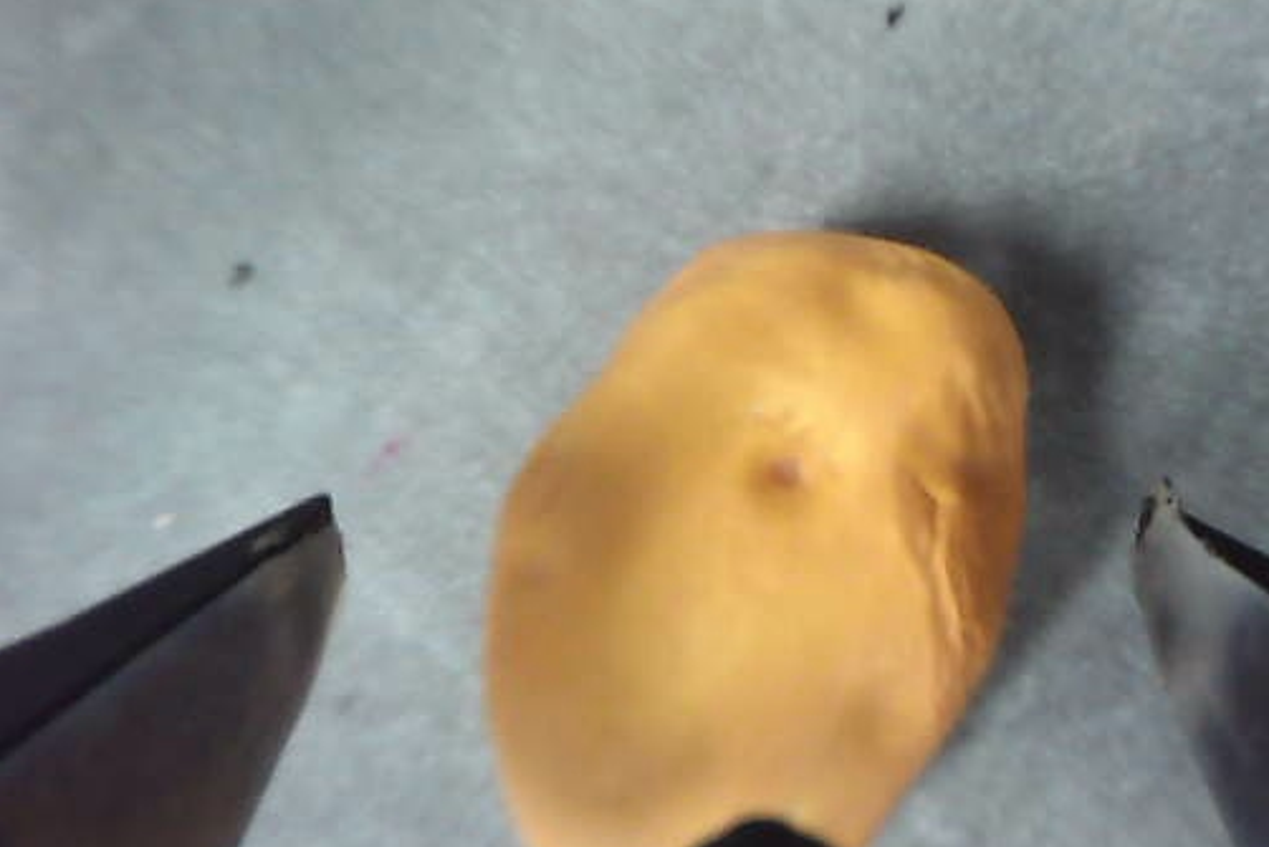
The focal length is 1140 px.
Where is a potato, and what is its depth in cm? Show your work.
Pixel: (762, 552)
Opposite edges: (494, 568), (1012, 582)
Size in pixels = sqrt((1012 - 494)**2 + (582 - 568)**2) = 518 px
Physical size ~ 6.2 cm
Distance from the camera = focal length * physical size / size in pixels = 1140 * 6.2 / 518 = 13.6 cm
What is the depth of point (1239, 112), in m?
0.172
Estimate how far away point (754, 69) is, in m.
0.188
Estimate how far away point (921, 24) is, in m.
0.184
